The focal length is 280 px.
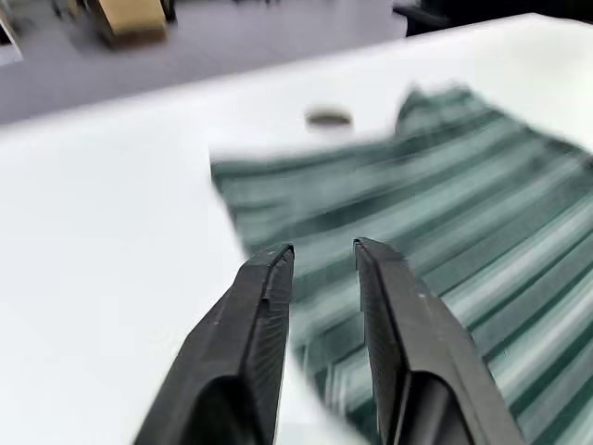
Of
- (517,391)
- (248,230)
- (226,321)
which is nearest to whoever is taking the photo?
(226,321)

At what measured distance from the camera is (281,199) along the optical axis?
0.260m

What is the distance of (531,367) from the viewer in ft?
0.567

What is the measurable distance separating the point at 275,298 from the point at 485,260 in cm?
21.4

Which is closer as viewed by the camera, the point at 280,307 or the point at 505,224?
the point at 280,307

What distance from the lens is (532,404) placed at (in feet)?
0.524

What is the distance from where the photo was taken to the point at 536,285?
211 mm

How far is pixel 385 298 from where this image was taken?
6.4 cm

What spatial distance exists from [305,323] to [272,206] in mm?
115

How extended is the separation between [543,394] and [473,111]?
33.7 centimetres

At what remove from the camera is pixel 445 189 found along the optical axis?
27.7cm

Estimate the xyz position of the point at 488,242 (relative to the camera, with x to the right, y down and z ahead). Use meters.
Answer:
(0.153, 0.003, 0.236)

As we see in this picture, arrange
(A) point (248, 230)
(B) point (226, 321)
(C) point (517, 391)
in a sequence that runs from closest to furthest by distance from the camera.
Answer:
(B) point (226, 321) < (C) point (517, 391) < (A) point (248, 230)

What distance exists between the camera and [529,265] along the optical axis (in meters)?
0.222

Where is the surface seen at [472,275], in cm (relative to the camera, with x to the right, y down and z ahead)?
(12.6, 2.8, 21.4)

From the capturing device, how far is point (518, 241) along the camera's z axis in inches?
9.38

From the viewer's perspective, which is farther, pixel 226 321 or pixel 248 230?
pixel 248 230

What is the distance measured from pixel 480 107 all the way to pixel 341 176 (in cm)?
24.5

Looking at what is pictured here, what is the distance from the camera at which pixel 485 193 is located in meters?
0.276

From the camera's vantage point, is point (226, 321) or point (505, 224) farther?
point (505, 224)

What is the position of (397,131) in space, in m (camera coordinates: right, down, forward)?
(0.111, -0.129, 0.339)

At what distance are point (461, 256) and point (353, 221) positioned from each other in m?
0.091

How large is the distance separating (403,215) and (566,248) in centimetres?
13.5
